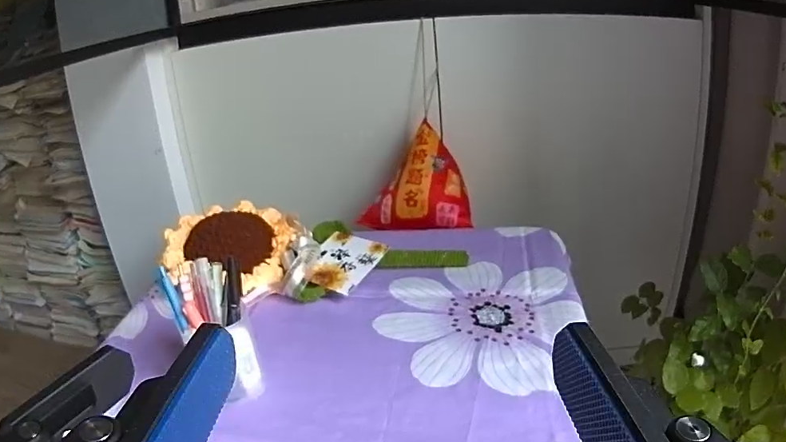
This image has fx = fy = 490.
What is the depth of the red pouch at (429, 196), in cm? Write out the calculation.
Physical size ≈ 15.3 cm
Edge pixels: (396, 174), (471, 223)
Size in the image = √((471 − 396)² + (223 − 174)²) = 90 px
Distance from the camera = focal length × physical size / size in the image = 490 × 15.3 / 90 = 83.3 cm
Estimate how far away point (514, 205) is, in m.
0.942
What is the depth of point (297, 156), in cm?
94.4
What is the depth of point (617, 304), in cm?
101.1
